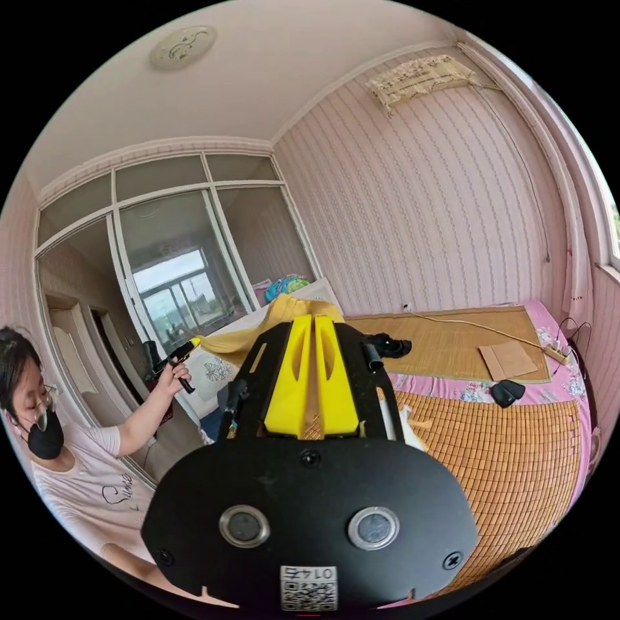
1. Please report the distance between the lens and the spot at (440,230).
112.2 cm
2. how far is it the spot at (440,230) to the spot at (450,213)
16.7 cm
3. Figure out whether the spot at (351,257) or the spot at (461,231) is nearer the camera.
The spot at (461,231)
